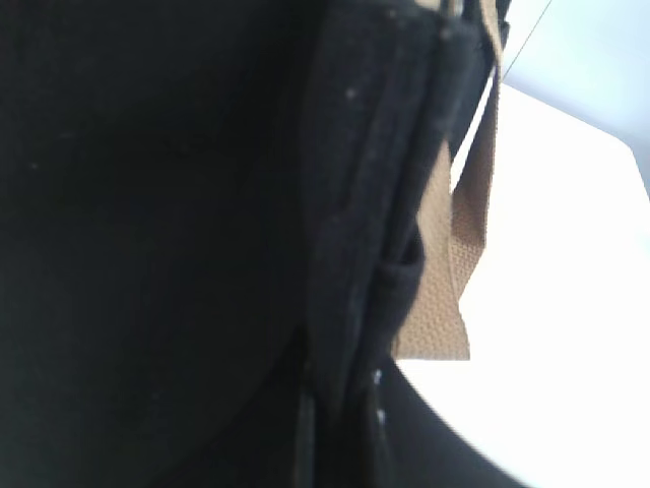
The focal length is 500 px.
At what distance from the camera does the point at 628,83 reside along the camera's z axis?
666mm

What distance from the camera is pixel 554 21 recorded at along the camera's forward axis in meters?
0.659

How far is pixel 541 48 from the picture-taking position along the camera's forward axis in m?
0.672
